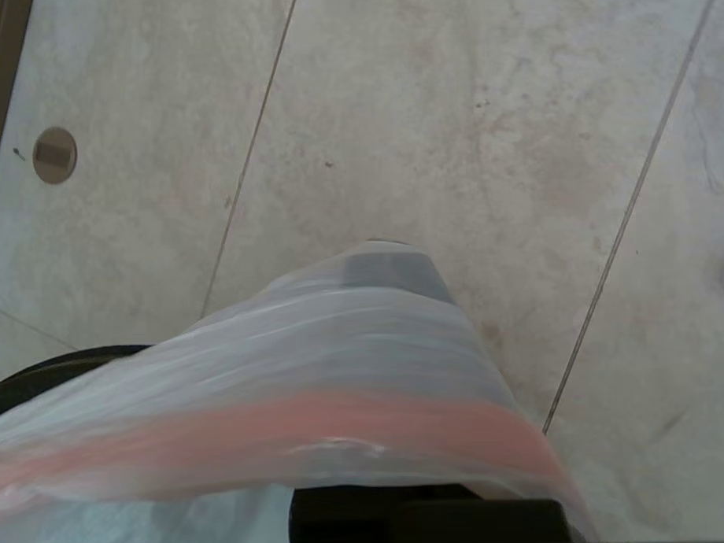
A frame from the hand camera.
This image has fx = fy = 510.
Q: I want to know how far the surface at (186, 230) is from the camera. Give it in cm. Return JSON.
A: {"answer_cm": 47.2}
Q: How far into the scene is the surface at (241, 249), counting from the camera? Give it in cm. Return JSON.
A: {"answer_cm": 45.4}
Q: Tell me how far it is between the surface at (85, 117) and the surface at (114, 337). Give it in cm. Return JSON.
A: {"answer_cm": 22.6}
Q: Camera-to-surface at (477, 228) range? Give it in cm. Return JSON.
A: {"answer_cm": 39.1}
